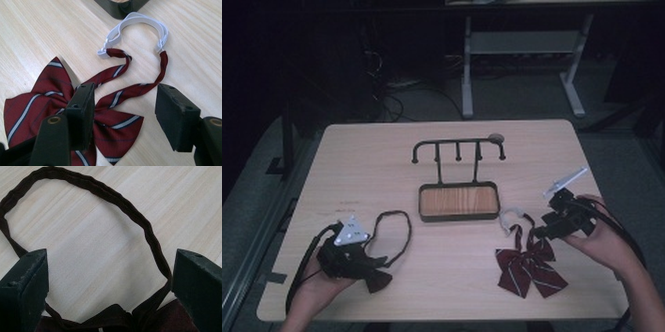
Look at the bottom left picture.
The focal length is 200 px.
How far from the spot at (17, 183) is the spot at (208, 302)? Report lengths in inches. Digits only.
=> 7.5
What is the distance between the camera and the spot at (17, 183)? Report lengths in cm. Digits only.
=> 19.1
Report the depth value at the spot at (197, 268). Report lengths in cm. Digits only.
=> 8.5
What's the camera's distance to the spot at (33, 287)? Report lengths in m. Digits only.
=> 0.080
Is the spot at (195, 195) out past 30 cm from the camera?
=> No
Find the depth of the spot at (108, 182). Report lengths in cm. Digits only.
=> 19.3
